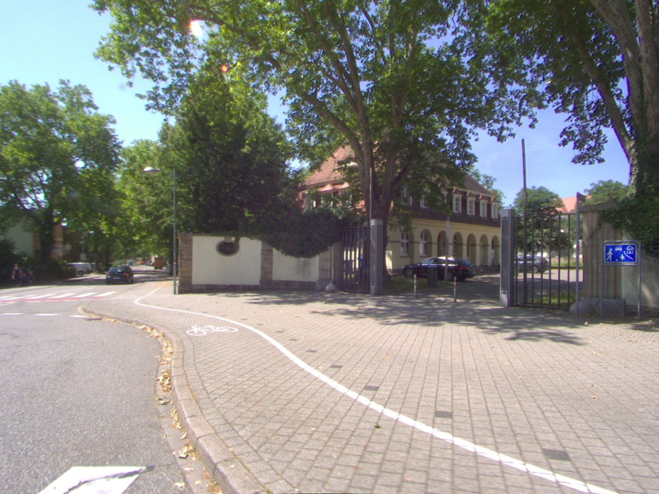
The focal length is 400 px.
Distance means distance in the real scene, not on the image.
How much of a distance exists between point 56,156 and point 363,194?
3063 centimetres

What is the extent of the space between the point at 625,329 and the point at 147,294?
59.6 ft

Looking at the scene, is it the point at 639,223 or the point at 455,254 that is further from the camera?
the point at 455,254

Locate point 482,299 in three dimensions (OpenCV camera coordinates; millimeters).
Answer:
(5829, 1920, 15424)

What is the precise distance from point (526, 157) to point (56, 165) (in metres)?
39.9

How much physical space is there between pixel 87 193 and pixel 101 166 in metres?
5.64

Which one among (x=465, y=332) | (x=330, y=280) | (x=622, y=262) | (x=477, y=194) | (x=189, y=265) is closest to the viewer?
(x=465, y=332)

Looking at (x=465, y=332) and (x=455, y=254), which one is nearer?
(x=465, y=332)

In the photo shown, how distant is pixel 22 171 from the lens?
34.7 meters

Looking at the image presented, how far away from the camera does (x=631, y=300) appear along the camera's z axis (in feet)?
34.4

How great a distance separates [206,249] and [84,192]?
2507cm

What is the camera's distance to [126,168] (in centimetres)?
4745

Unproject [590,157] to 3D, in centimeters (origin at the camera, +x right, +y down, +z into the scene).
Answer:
(1168, -384, 1835)

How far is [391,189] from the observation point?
802 inches

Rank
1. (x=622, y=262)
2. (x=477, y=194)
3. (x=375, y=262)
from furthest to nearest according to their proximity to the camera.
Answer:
(x=477, y=194) > (x=375, y=262) > (x=622, y=262)

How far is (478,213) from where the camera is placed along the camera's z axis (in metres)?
37.8

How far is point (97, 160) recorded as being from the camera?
126 feet

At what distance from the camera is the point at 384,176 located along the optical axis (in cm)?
2023

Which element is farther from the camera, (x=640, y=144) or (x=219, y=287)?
(x=219, y=287)

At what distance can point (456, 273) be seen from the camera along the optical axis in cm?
2450

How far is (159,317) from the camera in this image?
10.5 meters

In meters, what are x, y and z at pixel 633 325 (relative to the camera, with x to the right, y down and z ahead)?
(6.84, 1.70, 9.16)

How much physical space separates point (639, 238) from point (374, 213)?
37.4ft
